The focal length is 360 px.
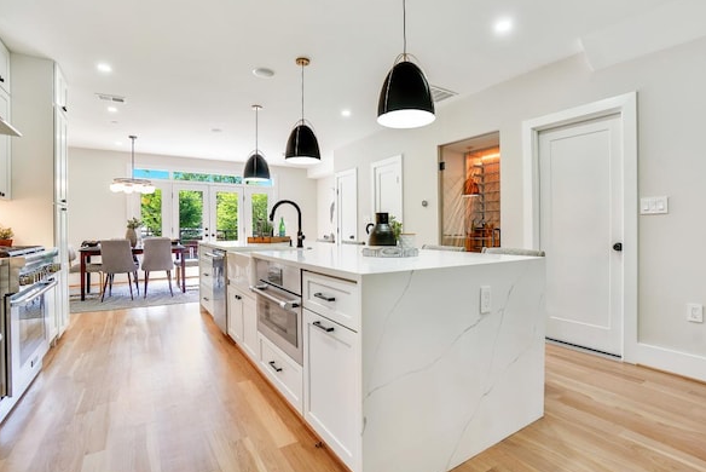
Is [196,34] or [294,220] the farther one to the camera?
[294,220]

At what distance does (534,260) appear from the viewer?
1895 mm

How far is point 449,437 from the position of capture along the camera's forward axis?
1.53 m

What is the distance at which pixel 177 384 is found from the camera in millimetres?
2475

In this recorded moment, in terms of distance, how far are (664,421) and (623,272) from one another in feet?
4.16

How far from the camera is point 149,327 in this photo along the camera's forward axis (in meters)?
3.93

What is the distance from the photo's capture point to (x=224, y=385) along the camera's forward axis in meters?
2.45

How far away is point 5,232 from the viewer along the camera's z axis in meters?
2.82

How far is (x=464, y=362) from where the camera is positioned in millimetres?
1575

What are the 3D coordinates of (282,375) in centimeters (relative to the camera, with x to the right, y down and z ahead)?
(-41, 81, 208)

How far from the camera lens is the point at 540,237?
11.4 ft

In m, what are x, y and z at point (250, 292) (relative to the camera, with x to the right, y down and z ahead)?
(-0.75, 0.42, 2.67)

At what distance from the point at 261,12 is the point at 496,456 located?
310 centimetres

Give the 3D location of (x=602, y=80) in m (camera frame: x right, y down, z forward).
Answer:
(2.05, -1.27, 2.94)

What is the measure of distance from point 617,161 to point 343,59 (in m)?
2.49

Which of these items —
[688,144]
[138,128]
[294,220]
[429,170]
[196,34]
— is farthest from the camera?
[294,220]

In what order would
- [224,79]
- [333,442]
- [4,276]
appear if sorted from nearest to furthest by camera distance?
[333,442], [4,276], [224,79]

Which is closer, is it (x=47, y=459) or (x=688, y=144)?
(x=47, y=459)

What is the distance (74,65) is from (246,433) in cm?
374

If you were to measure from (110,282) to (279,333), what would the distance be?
505cm

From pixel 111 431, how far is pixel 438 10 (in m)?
3.27

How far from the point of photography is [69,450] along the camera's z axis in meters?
1.73

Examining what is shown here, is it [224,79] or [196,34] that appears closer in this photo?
[196,34]
